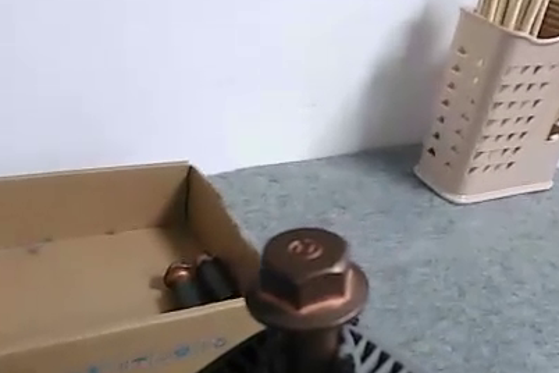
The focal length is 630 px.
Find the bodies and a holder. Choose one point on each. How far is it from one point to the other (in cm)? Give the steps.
Bodies: at (216, 280), depth ≈ 39.2 cm
Holder: at (516, 106), depth ≈ 53.6 cm
Offset across the image ≈ 27.0 cm
Depth offset = 53.6 - 39.2 = 14.4 cm
Straight-line distance = √(offset across the image² + depth offset²) = √(27.0² + 14.4²) = 30.6 cm
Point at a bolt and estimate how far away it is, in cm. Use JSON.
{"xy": [309, 276], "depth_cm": 10.3}
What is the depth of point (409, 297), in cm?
44.8
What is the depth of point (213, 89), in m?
0.489
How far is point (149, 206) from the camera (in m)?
0.441
